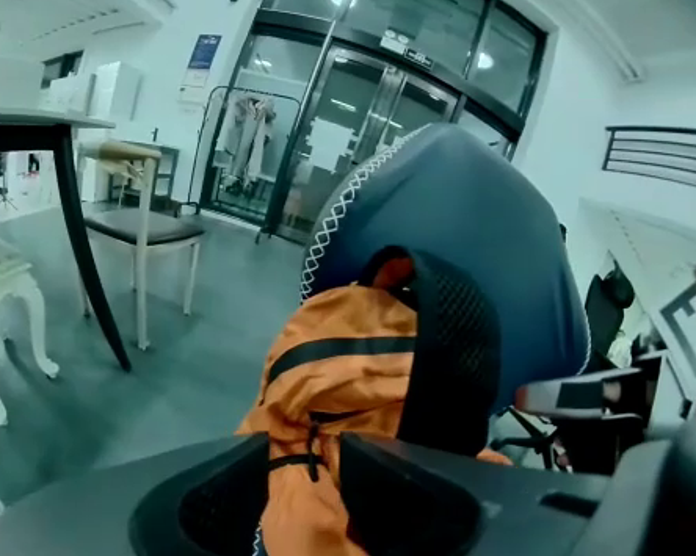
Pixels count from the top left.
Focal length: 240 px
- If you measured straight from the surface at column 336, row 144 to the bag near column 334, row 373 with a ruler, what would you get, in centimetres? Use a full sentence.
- Taking depth into account, the surface at column 336, row 144 and the bag near column 334, row 373 are 301.9 centimetres apart.
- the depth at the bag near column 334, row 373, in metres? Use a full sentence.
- Looking through the camera, the bag near column 334, row 373 is about 0.159 metres away.
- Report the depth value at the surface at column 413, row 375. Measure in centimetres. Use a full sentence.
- The camera is separated from the surface at column 413, row 375 by 10.0 centimetres.
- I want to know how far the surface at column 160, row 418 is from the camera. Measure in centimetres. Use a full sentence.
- Along the camera's viewing axis, the surface at column 160, row 418 is 47.0 centimetres out.
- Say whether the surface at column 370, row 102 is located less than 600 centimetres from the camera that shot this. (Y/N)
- Y
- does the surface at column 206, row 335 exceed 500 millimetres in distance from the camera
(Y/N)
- Y
